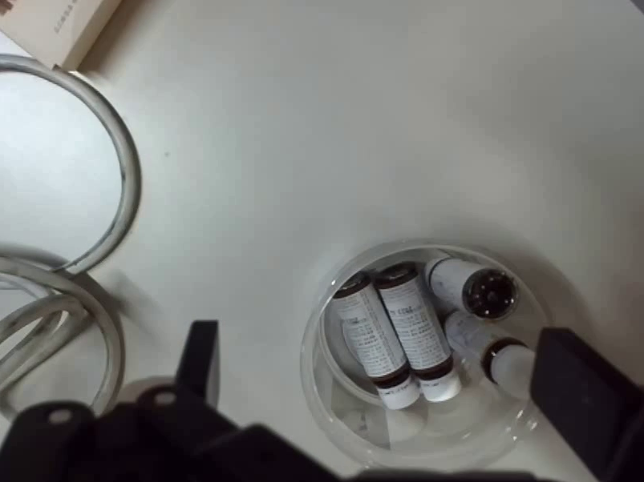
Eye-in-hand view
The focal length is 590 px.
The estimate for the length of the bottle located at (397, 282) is 8 centimeters.
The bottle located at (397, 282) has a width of 2 centimeters.
